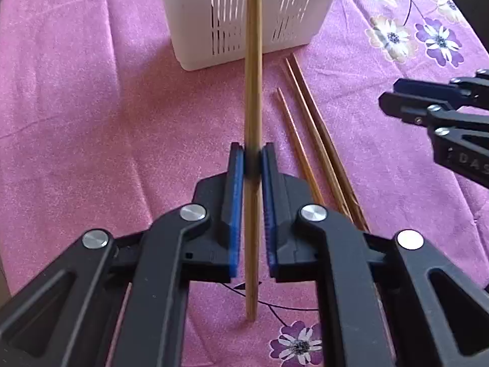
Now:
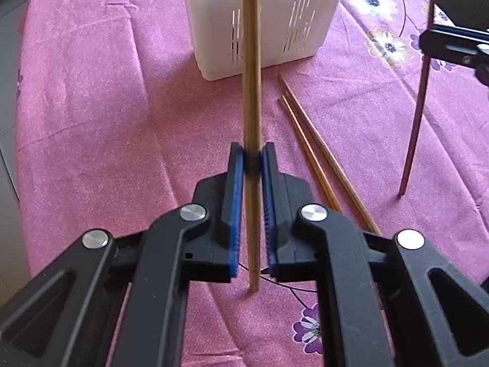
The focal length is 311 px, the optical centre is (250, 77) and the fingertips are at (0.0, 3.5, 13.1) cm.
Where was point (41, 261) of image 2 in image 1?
[13, 264]
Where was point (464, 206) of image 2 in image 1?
[461, 220]
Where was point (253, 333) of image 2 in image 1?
[228, 349]
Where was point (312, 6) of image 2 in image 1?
out of view
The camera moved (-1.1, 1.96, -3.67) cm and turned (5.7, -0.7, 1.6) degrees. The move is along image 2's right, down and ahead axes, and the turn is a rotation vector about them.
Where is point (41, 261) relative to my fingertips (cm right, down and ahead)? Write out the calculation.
Match in image 1: (13, 264)
Lens distortion: too large to triangulate
Depth: about 19.3 cm
Right of the camera: about -18.7 cm
Down from the camera: about 16.4 cm
Offset = (right, down, depth) - fingertips = (-18.7, 16.4, 19.3) - (0.0, 3.5, 13.1) = (-18.7, 12.9, 6.2) cm
If I closed now, would that point be between the fingertips? no
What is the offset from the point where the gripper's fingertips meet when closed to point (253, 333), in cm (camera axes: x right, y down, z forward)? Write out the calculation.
Match in image 1: (228, 349)
Lens distortion: too large to triangulate
Depth: about 18.2 cm
Right of the camera: about 0.3 cm
Down from the camera: about 20.1 cm
Offset = (right, down, depth) - fingertips = (0.3, 20.1, 18.2) - (0.0, 3.5, 13.1) = (0.3, 16.6, 5.1) cm
If I closed now, would that point be between the fingertips? no
